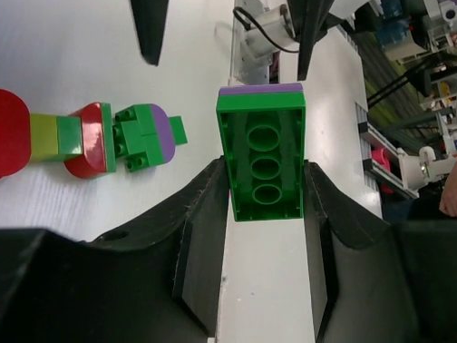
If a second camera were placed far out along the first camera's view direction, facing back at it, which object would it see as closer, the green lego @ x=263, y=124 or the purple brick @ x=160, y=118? The purple brick
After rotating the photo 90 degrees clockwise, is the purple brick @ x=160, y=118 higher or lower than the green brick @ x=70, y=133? Lower
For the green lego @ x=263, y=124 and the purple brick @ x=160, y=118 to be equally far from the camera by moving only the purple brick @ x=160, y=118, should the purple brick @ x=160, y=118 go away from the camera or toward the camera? Toward the camera
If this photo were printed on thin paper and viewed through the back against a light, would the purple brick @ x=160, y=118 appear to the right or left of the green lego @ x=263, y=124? Right
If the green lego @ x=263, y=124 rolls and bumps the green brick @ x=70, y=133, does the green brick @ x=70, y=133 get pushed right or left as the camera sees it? Left
